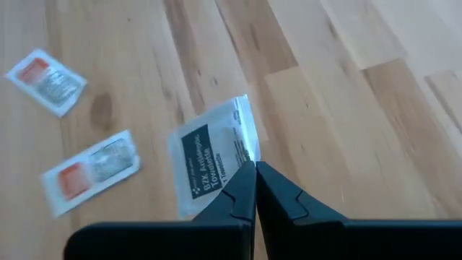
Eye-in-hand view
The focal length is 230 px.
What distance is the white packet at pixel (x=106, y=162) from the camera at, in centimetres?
about 15.5 centimetres
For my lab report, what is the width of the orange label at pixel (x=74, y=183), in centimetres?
about 1.6 centimetres
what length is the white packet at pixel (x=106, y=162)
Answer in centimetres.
about 6.3 centimetres
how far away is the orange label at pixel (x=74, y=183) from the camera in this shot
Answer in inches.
about 5.9 inches
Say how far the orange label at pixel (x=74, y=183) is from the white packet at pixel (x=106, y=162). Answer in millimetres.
about 23 millimetres
